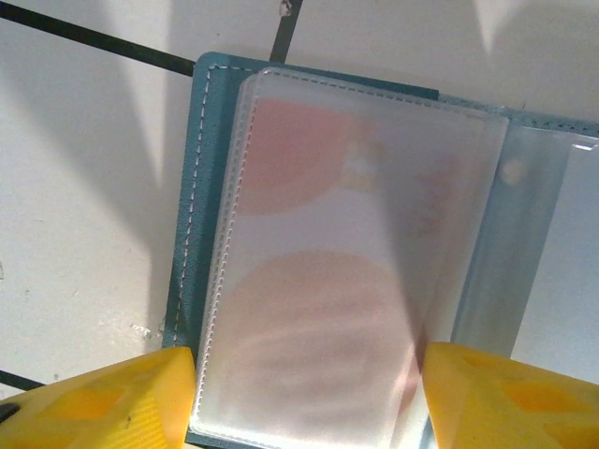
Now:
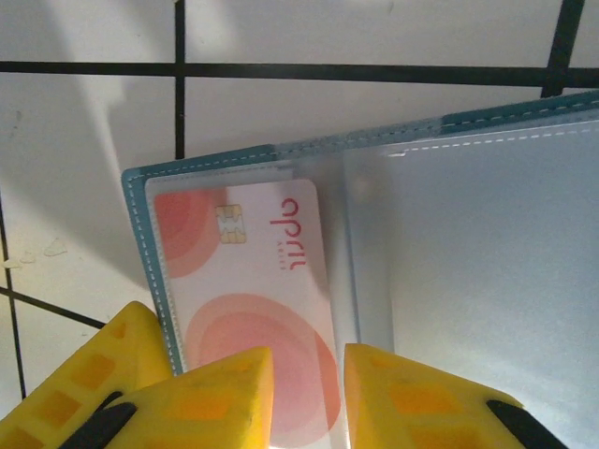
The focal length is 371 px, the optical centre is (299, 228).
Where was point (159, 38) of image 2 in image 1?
[248, 48]
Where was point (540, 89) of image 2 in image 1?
out of view
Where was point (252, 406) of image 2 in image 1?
on the gripper
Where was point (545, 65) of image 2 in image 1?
out of view
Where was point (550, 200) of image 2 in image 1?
out of view
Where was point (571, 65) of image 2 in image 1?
out of view
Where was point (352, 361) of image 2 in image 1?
on the gripper
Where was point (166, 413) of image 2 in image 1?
on the gripper
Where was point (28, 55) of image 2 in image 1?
out of view
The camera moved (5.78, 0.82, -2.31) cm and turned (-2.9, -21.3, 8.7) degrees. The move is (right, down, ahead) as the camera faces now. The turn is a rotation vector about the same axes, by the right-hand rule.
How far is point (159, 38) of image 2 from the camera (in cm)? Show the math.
In image 1: (248, 48)
Lens distortion: small
With the camera's turn undone = (248, 48) rotated by (2.9, 21.3, -8.7) degrees = (358, 23)
Disparity in x = 358 - 159 = 199 px
Pixels from centre = 358 - 299 = 59 px
Depth = (focal length * move right - pixels from centre * move ahead) / disparity = (371 * 5.78 - 59 * (-2.31)) / 199 = (2144.38 - (-136.29)) / 199 = 2280.67 / 199 = 11.5 cm
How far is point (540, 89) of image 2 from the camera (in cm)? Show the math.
In image 1: out of view, so can't triangulate
Estimated depth ~ 8.0 cm
